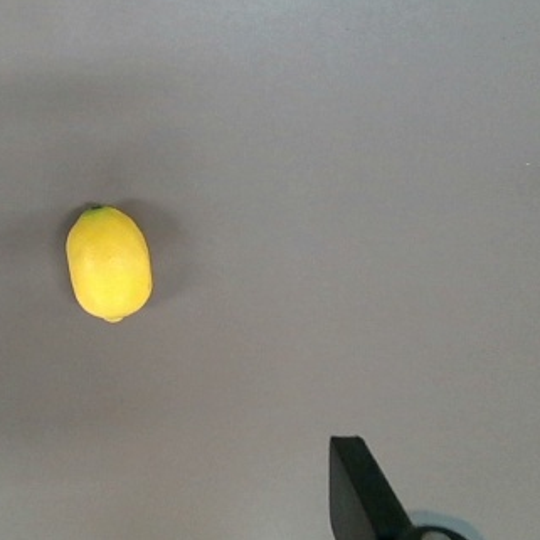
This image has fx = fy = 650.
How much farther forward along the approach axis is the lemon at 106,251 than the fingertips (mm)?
313mm.
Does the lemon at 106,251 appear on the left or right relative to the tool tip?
Left.
